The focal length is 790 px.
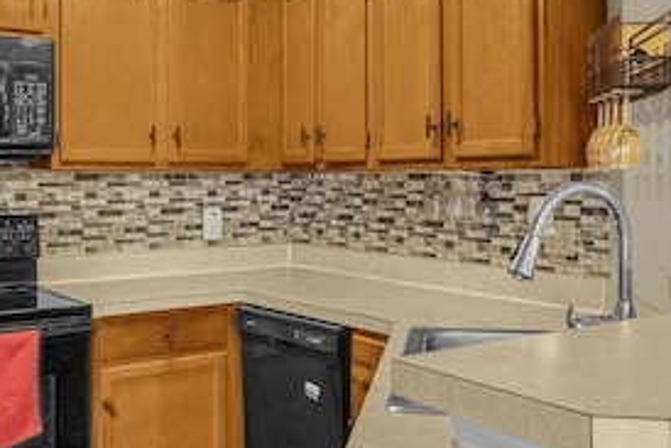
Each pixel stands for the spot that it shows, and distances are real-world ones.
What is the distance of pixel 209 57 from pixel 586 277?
175 cm

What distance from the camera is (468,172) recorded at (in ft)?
9.78

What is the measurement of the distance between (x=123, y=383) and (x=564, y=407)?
7.82 ft

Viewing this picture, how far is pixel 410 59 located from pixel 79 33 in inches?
49.0

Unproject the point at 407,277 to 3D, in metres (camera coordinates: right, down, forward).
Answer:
(0.29, 0.21, 3.24)

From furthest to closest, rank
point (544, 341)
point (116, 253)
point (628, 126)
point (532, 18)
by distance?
point (116, 253) > point (532, 18) > point (628, 126) > point (544, 341)

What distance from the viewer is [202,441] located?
9.83ft

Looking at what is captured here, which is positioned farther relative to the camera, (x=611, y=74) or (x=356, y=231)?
(x=356, y=231)

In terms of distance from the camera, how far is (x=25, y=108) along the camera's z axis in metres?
2.78

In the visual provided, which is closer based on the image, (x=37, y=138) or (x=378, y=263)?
(x=37, y=138)

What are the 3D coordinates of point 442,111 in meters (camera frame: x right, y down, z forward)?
(0.36, -0.39, 2.67)

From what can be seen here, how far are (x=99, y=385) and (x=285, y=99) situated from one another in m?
1.41

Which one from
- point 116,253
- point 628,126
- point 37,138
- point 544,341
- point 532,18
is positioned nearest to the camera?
point 544,341

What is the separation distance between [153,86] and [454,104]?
1240mm

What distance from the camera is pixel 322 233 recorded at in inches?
146

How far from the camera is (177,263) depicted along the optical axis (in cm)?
352

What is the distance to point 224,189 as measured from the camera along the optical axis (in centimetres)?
365

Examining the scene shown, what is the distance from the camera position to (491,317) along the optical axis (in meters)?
2.59

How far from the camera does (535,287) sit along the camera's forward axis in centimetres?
271

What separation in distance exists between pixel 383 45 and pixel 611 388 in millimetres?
2329

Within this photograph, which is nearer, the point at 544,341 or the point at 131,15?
the point at 544,341

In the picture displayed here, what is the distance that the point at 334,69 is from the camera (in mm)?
3123

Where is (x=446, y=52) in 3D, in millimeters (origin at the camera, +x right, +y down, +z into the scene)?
(376, -582, 2637)
